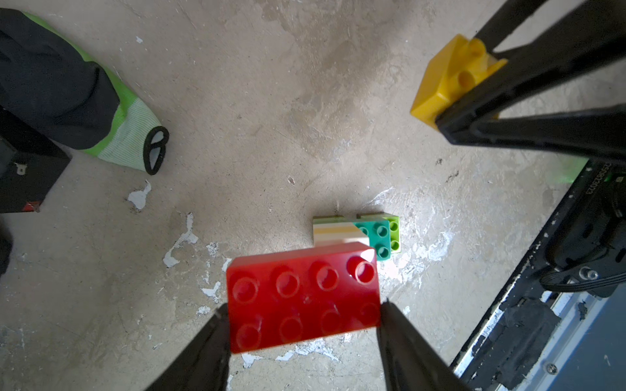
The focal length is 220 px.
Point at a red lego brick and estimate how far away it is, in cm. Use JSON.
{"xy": [301, 295], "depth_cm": 8.9}
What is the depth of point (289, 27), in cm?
24.2
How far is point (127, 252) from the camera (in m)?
0.24
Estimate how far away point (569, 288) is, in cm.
22.3
